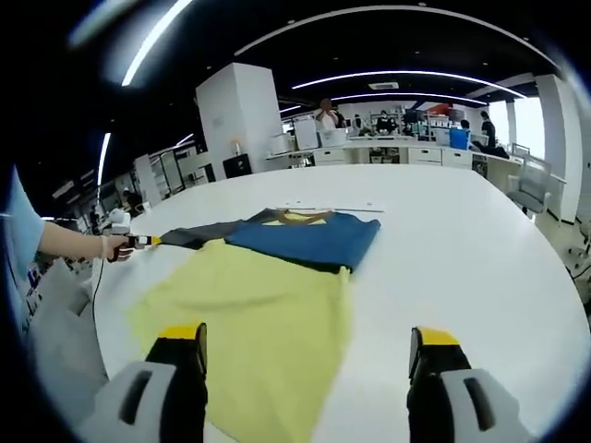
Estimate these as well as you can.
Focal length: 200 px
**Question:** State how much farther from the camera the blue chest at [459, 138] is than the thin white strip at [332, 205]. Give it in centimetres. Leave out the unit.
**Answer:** 99.9

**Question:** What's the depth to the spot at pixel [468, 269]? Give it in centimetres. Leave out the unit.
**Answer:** 20.0

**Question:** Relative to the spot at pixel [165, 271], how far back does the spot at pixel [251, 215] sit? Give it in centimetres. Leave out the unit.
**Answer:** 18.7

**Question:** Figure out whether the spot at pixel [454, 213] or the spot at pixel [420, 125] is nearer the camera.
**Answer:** spot at pixel [454, 213]

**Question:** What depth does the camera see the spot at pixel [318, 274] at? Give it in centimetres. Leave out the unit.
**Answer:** 26.1

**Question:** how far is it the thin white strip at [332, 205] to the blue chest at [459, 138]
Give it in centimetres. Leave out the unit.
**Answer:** 220.1

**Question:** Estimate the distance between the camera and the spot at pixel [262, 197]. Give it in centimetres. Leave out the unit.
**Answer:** 66.9

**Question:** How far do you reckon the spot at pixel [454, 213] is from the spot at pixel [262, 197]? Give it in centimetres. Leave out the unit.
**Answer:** 59.0

